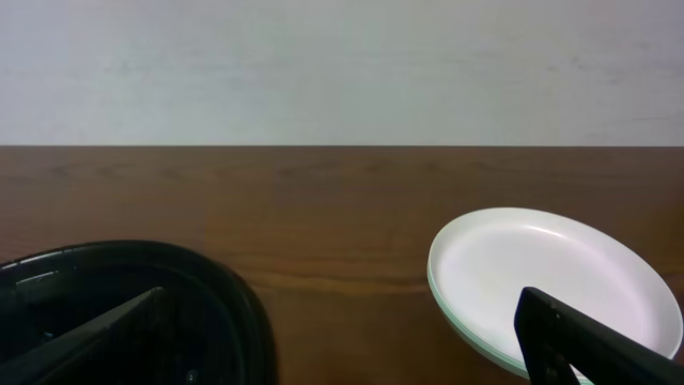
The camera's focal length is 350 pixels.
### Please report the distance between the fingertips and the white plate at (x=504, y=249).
0.314 metres

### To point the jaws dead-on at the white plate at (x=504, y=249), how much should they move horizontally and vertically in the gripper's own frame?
right by 0.170 metres / down by 0.132 metres

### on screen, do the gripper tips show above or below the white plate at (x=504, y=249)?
below

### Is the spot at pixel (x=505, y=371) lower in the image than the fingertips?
yes

